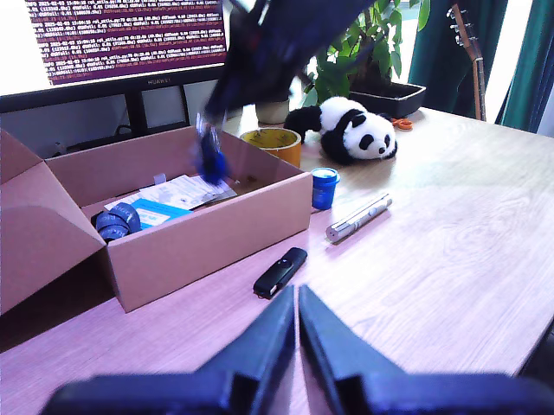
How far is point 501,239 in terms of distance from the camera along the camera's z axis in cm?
41.2

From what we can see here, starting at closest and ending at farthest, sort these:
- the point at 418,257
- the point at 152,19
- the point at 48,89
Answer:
the point at 418,257 → the point at 48,89 → the point at 152,19

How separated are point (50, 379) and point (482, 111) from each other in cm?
132.8

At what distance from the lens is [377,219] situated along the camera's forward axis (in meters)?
0.448

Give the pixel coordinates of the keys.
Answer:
[209, 156]

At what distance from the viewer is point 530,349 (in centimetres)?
29.0

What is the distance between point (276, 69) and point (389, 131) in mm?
289

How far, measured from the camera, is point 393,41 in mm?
746

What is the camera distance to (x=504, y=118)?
149.3 centimetres

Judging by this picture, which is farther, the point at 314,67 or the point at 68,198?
the point at 314,67

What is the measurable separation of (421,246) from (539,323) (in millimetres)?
122

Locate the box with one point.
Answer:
(215,230)

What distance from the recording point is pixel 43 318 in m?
0.311

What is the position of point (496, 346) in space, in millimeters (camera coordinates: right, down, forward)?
(155, 97, 292)

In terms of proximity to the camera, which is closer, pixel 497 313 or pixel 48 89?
pixel 497 313

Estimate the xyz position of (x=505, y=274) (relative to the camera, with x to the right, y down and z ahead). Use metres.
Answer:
(0.203, 0.055, 0.365)

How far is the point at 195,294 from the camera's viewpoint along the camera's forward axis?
338mm

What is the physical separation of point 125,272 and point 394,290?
22.2 cm

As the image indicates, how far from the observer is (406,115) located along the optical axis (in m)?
0.770
